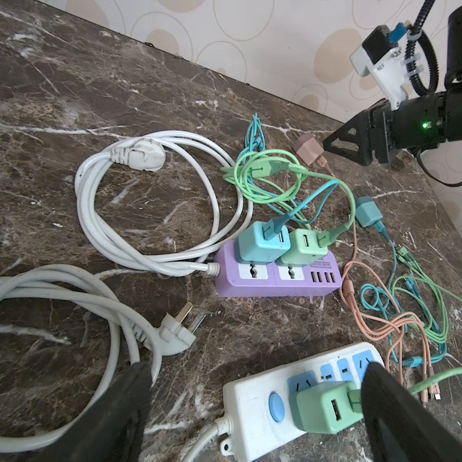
(1) Suppose the white plug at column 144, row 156 gets towed away from the purple power strip. Which side of the white plug is at the front, right or left?
Solution: Left.
(2) If the white plug is nudged a bit to the right in the camera view, does the horizontal gap between it and the purple power strip shrink?
Solution: Yes.
(3) If objects in the photo were listed from top to bottom, which of the white plug or the purple power strip would come earlier?
Solution: The white plug.
(4) If the green adapter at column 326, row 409 were pushed directly away from the centre of the photo, which way would it move in the image, left or right?
Solution: Right.
